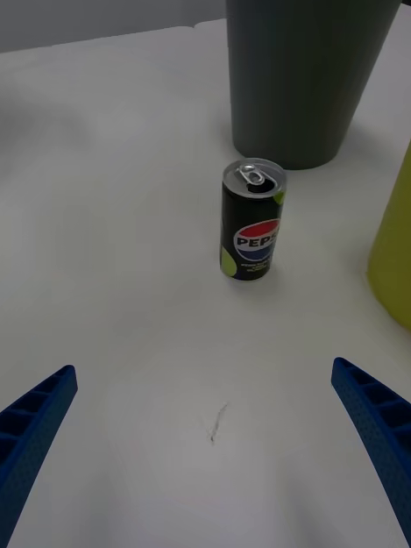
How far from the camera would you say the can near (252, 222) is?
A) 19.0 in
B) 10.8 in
B) 10.8 in

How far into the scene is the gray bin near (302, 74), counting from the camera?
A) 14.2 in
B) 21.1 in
A) 14.2 in

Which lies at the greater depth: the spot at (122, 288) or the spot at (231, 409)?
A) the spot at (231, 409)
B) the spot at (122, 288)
B) the spot at (122, 288)

